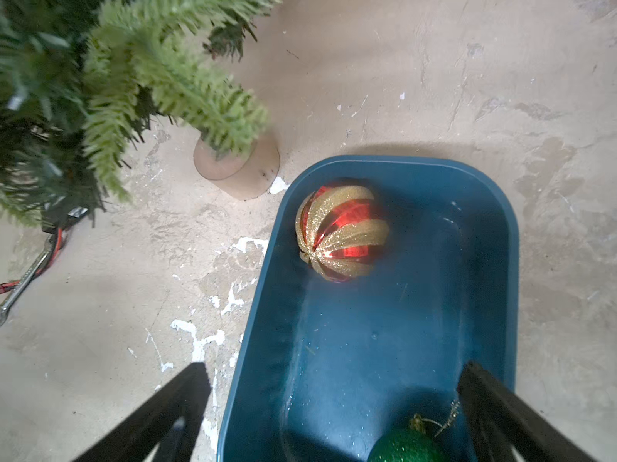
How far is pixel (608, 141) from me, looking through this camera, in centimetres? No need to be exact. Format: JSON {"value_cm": 19}
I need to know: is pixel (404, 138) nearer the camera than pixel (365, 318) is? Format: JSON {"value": false}
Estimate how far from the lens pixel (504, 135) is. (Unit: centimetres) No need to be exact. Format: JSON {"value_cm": 22}
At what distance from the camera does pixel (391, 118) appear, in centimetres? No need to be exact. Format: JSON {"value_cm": 27}
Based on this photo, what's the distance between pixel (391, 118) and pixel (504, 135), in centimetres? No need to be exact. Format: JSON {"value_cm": 11}
